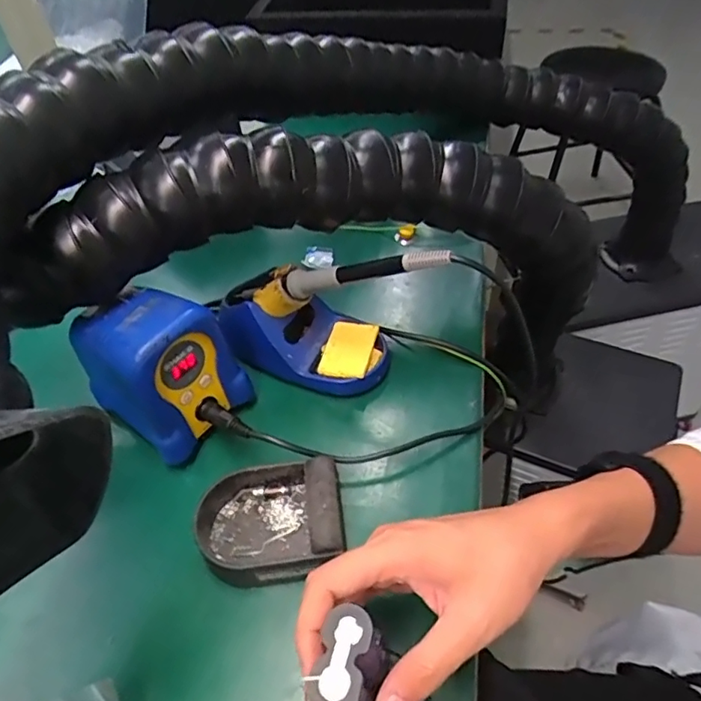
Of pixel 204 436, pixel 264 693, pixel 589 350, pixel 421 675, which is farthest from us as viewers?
pixel 589 350

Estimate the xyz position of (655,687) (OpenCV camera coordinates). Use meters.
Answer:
(0.243, 0.268, 0.438)

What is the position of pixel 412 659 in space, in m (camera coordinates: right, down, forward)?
(0.031, 0.153, 0.273)

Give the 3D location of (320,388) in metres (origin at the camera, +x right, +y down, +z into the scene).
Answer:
(-0.026, 0.033, 0.481)

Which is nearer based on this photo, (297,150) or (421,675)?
(421,675)

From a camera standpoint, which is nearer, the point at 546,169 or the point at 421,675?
the point at 421,675

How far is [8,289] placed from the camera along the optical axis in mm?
369

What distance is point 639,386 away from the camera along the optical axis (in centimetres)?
81.9

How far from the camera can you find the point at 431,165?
0.457m

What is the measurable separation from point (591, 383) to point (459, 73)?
48.5 cm

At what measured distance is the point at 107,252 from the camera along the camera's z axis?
1.269 feet

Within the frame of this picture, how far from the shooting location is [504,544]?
0.961 ft

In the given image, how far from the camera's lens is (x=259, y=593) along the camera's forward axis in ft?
1.213

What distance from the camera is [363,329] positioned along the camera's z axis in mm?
499

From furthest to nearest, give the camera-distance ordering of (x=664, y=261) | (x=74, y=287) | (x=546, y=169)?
(x=546, y=169), (x=664, y=261), (x=74, y=287)

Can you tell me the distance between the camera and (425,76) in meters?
0.733

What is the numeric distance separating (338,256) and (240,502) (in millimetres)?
323

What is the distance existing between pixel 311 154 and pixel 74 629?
1.209 ft

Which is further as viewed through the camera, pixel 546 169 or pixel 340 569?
pixel 546 169

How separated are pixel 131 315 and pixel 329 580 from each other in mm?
235

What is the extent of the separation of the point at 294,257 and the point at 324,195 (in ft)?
0.733

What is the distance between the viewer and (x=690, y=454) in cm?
37.9

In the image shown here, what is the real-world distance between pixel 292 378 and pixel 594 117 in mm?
613
